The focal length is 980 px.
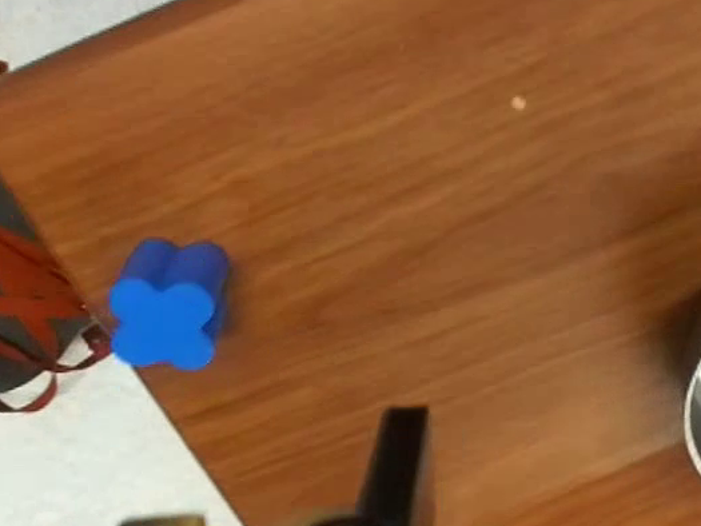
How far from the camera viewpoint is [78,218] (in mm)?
396

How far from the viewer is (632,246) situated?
1.278 ft

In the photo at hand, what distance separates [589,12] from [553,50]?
0.02m

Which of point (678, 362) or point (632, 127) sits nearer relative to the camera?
point (632, 127)

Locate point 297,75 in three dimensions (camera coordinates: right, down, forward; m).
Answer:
(-0.018, -0.067, 0.369)

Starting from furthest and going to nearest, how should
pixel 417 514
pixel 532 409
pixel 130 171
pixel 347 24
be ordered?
pixel 532 409 → pixel 130 171 → pixel 347 24 → pixel 417 514

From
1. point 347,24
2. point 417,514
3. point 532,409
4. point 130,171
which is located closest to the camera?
point 417,514

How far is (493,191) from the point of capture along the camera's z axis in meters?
0.38

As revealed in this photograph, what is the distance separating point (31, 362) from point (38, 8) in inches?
14.92

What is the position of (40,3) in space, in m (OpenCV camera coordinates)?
(-0.298, -0.255, 1.067)

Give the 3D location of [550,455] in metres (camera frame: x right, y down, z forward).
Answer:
(0.091, 0.088, 0.434)

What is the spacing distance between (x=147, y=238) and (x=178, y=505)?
992 millimetres

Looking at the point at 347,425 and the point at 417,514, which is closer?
the point at 417,514

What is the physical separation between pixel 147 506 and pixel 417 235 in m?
1.03

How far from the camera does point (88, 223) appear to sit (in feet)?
1.30

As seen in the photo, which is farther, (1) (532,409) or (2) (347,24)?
(1) (532,409)

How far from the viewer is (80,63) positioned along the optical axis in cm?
37.5

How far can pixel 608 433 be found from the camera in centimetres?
42.7

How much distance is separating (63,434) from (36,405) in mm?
60

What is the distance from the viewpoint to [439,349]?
16.27 inches

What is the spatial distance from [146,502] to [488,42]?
1085 mm

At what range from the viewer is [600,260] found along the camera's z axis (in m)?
0.39

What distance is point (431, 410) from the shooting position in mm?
426
